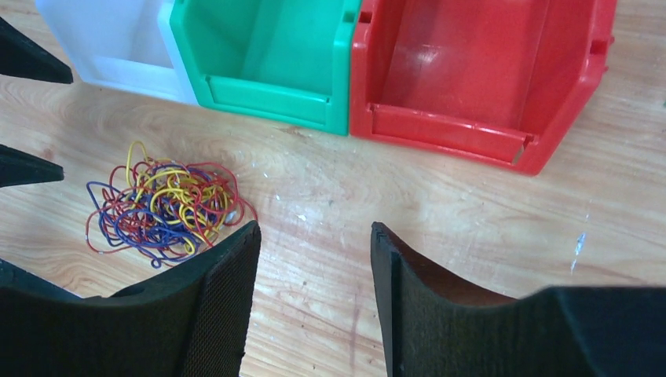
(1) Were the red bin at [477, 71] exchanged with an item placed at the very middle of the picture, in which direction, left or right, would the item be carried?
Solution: right
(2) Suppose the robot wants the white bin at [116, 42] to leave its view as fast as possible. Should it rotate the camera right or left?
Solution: right
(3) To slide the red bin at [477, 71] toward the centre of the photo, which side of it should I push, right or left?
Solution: right
